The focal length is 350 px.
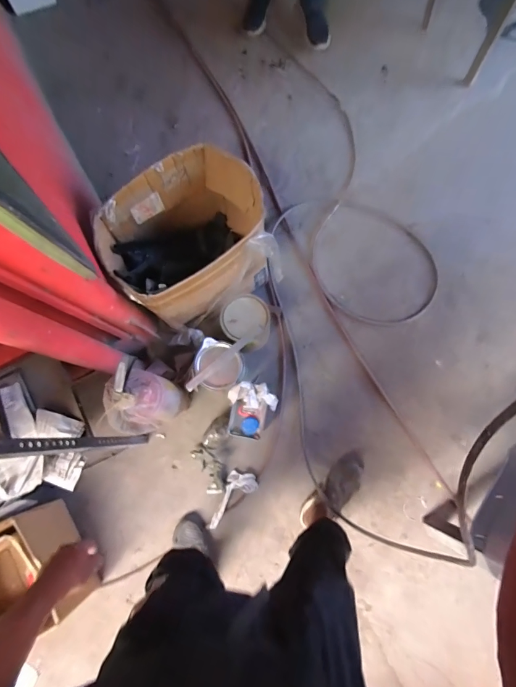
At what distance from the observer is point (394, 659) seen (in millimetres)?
1088

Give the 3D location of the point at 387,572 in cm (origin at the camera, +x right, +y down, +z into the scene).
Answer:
(42.5, 75.4, 116.7)

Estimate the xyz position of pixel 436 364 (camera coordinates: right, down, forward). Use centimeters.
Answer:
(64.3, 7.4, 127.7)

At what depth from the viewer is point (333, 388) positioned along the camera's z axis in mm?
1267

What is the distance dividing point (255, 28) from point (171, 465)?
6.551 ft

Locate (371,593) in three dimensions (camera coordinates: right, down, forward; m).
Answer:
(0.369, 0.814, 1.155)

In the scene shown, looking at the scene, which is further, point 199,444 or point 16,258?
point 199,444

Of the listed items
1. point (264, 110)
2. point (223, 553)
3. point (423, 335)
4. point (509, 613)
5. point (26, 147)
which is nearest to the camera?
point (509, 613)

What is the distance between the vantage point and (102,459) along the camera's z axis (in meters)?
1.25

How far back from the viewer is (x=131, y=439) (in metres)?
1.20

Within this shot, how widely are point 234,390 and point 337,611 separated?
1.920 feet

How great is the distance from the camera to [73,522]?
47.92 inches

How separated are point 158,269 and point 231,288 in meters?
0.23

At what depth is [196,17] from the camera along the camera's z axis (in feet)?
5.50

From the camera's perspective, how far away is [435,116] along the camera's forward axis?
5.070 feet

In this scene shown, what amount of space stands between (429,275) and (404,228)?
0.22 meters

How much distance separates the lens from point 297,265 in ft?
4.61

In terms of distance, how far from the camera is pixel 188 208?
4.026 feet

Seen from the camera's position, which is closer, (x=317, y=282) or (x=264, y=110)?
(x=317, y=282)

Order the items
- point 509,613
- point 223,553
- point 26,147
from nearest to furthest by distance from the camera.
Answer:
point 509,613, point 26,147, point 223,553

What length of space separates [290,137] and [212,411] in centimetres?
122.2

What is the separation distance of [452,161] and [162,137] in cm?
125.1
